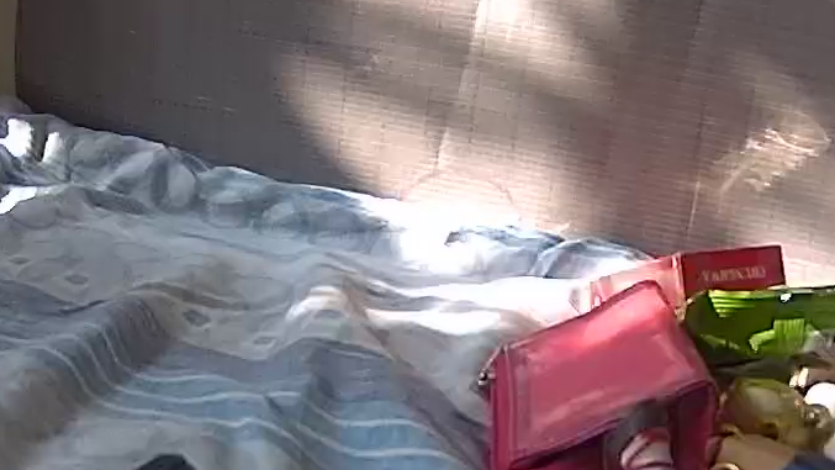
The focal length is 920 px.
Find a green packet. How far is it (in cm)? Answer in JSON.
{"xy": [770, 323], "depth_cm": 32.3}
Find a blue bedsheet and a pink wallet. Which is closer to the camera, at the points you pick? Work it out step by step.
Blue bedsheet: at (49, 306), depth ≈ 34.5 cm
Pink wallet: at (564, 384), depth ≈ 29.8 cm
Compare the depths: 29.8 < 34.5
Closer: pink wallet
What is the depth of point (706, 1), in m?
0.474
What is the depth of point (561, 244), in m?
0.500
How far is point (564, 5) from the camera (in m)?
0.486
